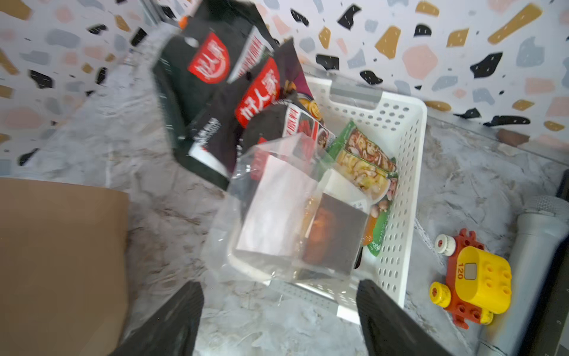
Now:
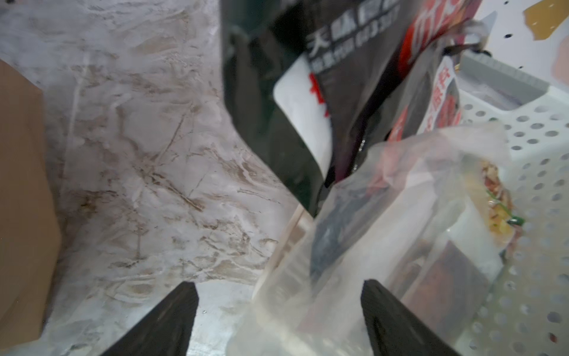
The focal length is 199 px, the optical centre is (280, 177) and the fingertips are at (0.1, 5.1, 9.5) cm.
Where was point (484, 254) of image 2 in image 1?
[353, 196]
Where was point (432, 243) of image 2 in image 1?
[313, 197]
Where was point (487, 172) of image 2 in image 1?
[367, 150]
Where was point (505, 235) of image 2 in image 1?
[385, 185]
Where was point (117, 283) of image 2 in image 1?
[153, 284]
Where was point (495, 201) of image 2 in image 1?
[375, 167]
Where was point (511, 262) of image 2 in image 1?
[393, 201]
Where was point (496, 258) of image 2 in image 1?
[365, 198]
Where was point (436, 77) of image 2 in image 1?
[287, 116]
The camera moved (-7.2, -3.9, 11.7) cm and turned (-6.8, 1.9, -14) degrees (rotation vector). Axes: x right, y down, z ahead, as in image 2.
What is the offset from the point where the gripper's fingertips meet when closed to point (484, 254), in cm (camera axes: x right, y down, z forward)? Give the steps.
Same point in image 1: (353, 196)
Lens distortion: small
Corrected for the turn = (353, 196) rotated by (6.8, -1.9, 14) degrees = (341, 188)
Shift in x = 341 − 484 = -143 px
Pixels from centre = 341 − 280 = 61 px
Depth = (focal length × move right − pixels from centre × move ahead) ÷ shift = (199 × (-7.2) − 61 × 11.7) ÷ (-143) = (-1432.8 − 713.7) ÷ (-143) = -2146.5 ÷ (-143) = 15.0 cm
Right of the camera ≈ 15.4 cm
Down from the camera ≈ 5.4 cm
From the fingertips = (right, down, depth) − fingertips = (15.4, 5.4, 15.0) − (0.1, 5.1, 9.5) = (15.3, 0.3, 5.5) cm
Between the fingers? no
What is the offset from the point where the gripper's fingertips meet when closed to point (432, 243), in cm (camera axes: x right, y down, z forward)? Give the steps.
Same point in image 1: (313, 197)
Lens distortion: small
Corrected for the turn = (313, 197) rotated by (6.8, -1.9, 14) degrees = (303, 180)
Shift in x = 303 − 432 = -129 px
Pixels from centre = 303 − 280 = 23 px
Depth = (focal length × move right − pixels from centre × move ahead) ÷ shift = (199 × (-7.2) − 23 × 11.7) ÷ (-129) = (-1432.8 − 269.1) ÷ (-129) = -1701.9 ÷ (-129) = 13.2 cm
Right of the camera ≈ 10.1 cm
Down from the camera ≈ 4.1 cm
From the fingertips = (right, down, depth) − fingertips = (10.1, 4.1, 13.2) − (0.1, 5.1, 9.5) = (10.0, -1.0, 3.7) cm
Between the fingers? no
